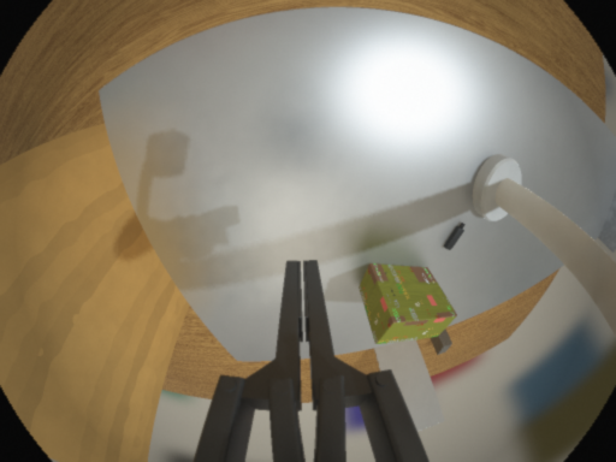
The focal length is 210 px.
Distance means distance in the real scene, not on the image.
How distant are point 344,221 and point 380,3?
1116mm

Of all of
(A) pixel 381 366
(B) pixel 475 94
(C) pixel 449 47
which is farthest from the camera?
(A) pixel 381 366

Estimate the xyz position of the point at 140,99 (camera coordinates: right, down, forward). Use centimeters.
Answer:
(-16.3, -12.8, 13.4)

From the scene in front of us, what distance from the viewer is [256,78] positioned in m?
0.14

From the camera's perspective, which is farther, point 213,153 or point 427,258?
point 427,258

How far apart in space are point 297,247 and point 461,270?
0.27m

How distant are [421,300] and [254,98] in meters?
0.26

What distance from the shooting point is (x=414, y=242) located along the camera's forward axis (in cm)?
24.3

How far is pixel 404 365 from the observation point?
64.43 inches

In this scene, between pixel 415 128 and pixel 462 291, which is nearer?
pixel 415 128

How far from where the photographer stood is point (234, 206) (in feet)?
0.67

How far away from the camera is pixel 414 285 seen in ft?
0.76

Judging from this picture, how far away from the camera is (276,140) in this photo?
17.4 cm

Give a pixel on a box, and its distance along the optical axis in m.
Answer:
[404, 303], 0.203 m

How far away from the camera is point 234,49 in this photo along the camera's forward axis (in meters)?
0.13

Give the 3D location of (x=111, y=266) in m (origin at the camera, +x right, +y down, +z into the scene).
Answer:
(-0.395, 0.071, 0.297)

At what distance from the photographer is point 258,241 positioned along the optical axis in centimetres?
22.9

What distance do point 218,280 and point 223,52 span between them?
25.8cm

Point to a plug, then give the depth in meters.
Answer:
(454, 237), 0.235 meters
